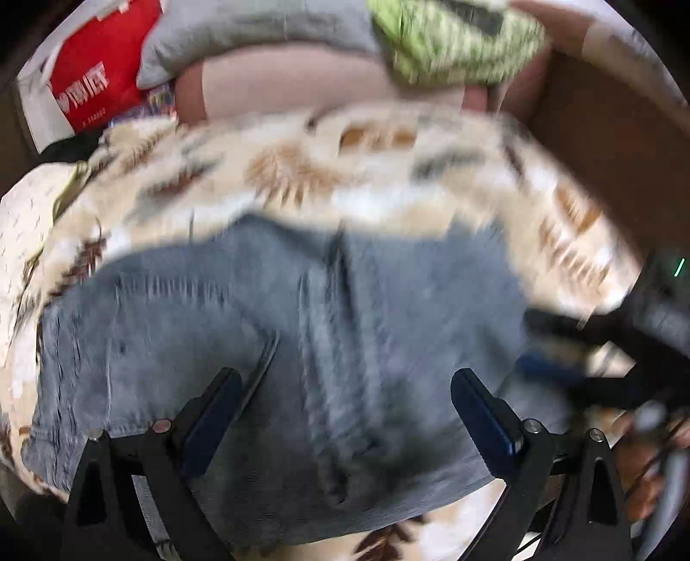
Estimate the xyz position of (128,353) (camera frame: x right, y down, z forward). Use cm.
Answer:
(-14.6, 3.9, 13.3)

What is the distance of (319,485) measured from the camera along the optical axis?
0.385 ft

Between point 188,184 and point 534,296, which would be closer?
point 534,296

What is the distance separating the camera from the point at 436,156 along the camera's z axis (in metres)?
0.345

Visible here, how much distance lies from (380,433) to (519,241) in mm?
241

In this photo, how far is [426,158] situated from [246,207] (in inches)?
10.31

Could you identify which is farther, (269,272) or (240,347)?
(269,272)

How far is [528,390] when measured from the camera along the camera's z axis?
15.5cm

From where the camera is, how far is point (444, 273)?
20.1 cm

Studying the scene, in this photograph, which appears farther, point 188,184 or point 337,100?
point 337,100

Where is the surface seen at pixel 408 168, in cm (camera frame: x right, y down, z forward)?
(8.5, -16.8, 31.4)

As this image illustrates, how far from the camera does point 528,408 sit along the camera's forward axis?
0.485 feet

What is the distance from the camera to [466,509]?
0.125 m

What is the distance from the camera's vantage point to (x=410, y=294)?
0.609 ft

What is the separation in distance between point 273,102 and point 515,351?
0.629 m

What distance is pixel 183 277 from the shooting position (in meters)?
0.172

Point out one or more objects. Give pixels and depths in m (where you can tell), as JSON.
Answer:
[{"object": "grey pillow", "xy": [258, 30]}, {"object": "cream blanket", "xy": [389, 185], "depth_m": 0.285}, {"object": "grey-blue corduroy pants", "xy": [303, 345], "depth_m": 0.169}, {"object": "green cloth", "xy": [453, 38]}, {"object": "brown wooden board", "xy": [612, 141]}, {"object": "red bag", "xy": [94, 70]}]
